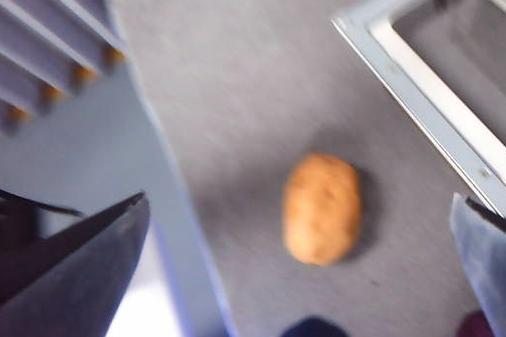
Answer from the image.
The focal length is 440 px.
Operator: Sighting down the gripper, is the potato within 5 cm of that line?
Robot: no
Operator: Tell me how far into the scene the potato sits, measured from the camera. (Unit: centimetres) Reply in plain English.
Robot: Depth: 35.2 cm.
